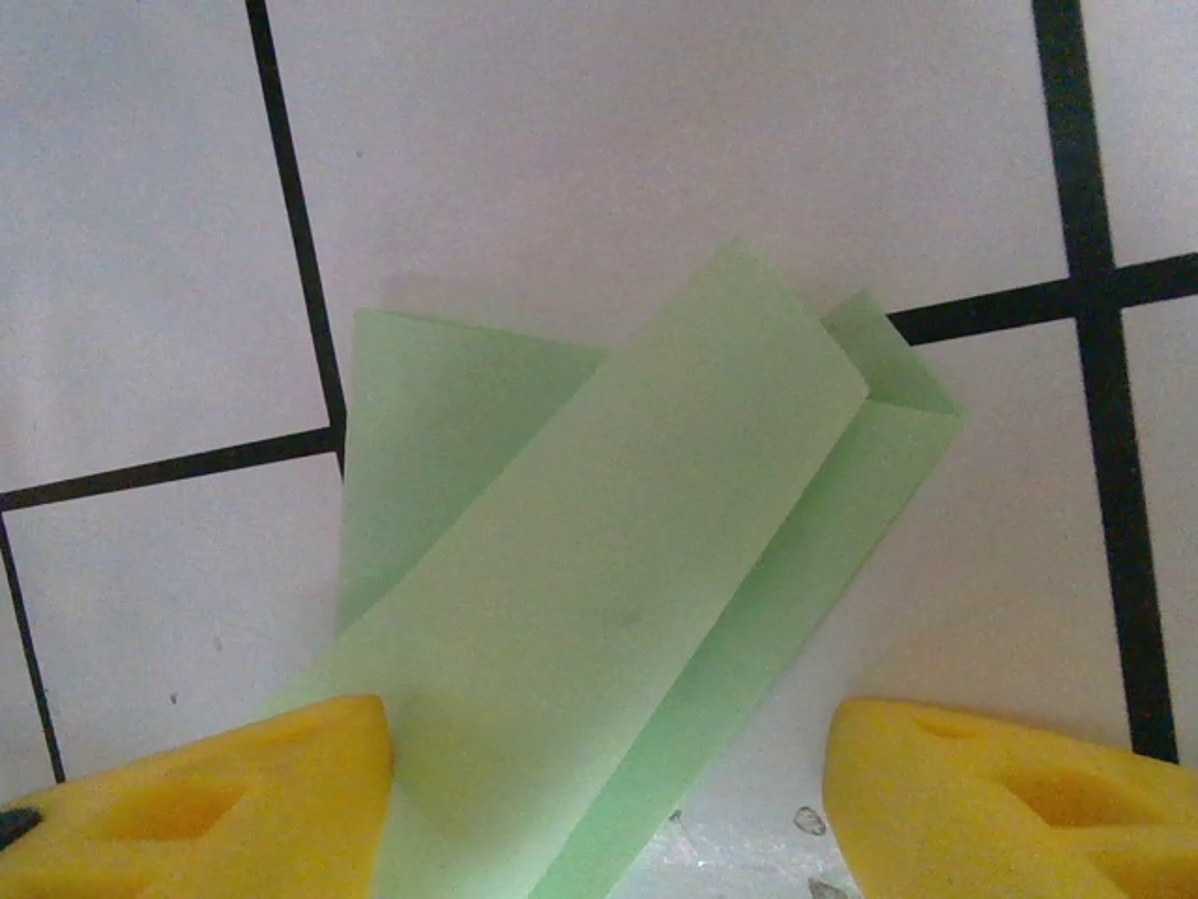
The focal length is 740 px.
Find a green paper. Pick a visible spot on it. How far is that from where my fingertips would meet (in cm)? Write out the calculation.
Where the fingertips would meet: pixel (614, 730), depth ≈ 9.3 cm
Green paper: pixel (538, 635), depth ≈ 9.5 cm
Forward = object depth - fingertip depth = 9.5 - 9.3 = 0.2 cm
Right of the fingertips ≈ -1.0 cm
Down from the fingertips ≈ -1.2 cm
Straight-line distance = √(forward² + right² + down²) = √(0.2² + (-1.0)² + (-1.2)²) = 1.6 cm
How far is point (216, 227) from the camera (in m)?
0.119
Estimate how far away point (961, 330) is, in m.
0.078
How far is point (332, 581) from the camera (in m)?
0.120
